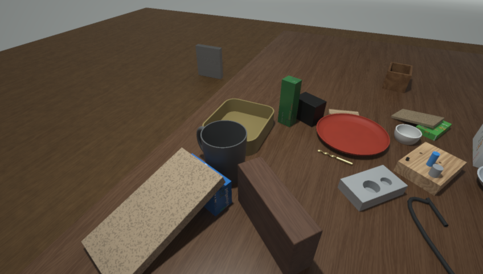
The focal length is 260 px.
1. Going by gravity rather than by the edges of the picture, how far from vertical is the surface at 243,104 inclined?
0°.
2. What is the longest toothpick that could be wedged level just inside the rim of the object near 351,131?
156 mm.
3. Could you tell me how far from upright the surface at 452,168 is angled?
90°.
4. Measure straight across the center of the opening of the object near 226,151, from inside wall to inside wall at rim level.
78 mm.
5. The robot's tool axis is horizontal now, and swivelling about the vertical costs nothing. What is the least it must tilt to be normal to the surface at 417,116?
77°.
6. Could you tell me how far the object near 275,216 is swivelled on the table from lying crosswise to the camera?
64°.
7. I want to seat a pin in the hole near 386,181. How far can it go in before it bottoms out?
10 mm.
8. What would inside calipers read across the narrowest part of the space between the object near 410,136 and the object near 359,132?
18 mm.
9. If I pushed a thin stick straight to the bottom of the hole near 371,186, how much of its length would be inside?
18 mm.
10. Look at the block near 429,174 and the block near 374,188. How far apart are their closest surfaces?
32 mm.
